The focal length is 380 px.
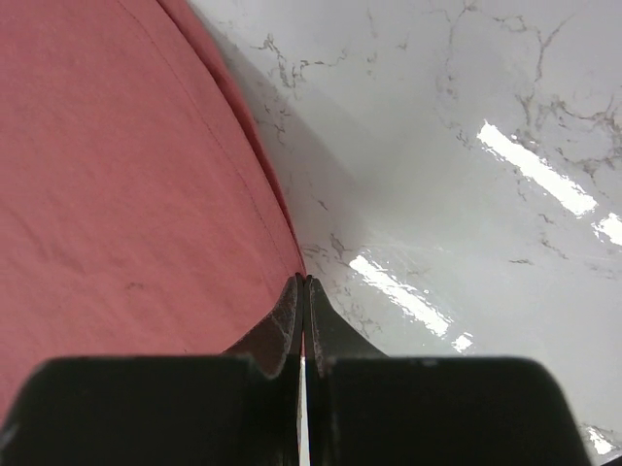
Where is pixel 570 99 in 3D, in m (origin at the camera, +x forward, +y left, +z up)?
(0.141, -0.098, 0.050)

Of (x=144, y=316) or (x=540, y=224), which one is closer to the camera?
(x=540, y=224)

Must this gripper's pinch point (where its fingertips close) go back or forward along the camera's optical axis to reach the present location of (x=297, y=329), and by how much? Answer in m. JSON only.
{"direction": "back", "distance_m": 0.054}

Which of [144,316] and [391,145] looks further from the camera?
[144,316]

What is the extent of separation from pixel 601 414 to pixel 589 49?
162mm

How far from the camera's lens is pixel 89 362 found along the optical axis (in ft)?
0.111

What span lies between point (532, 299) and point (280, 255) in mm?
121

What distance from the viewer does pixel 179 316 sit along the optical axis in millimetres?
243

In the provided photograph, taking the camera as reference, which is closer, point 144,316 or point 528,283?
point 528,283

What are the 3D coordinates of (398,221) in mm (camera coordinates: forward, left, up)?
(177, -42, 6)

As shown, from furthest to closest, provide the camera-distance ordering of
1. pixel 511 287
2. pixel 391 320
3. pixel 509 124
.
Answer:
pixel 391 320
pixel 511 287
pixel 509 124

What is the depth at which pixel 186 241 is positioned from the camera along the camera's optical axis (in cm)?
22.0

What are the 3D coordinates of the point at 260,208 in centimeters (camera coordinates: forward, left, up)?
(19.5, 2.5, 1.3)

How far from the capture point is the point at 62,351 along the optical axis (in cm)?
29.6

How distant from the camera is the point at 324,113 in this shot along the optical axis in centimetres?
17.0

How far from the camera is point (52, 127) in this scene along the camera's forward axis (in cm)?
22.2

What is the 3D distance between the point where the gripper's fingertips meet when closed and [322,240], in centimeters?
4.7

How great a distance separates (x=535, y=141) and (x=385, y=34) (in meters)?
0.073

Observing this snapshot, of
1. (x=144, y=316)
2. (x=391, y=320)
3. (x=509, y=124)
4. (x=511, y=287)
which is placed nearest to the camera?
(x=509, y=124)

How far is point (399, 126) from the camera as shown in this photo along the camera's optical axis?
16.2cm

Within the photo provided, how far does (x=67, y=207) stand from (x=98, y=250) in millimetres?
34

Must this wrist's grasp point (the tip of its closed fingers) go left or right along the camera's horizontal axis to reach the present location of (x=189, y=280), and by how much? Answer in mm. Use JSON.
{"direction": "left", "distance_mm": 71}

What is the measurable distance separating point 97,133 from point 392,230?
17.1 cm

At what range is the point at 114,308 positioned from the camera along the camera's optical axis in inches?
10.27

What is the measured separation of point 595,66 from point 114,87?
0.216 metres

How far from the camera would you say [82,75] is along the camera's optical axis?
20.2 cm

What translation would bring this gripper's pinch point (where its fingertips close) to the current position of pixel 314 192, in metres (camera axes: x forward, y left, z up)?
(0.036, -0.004, 0.041)
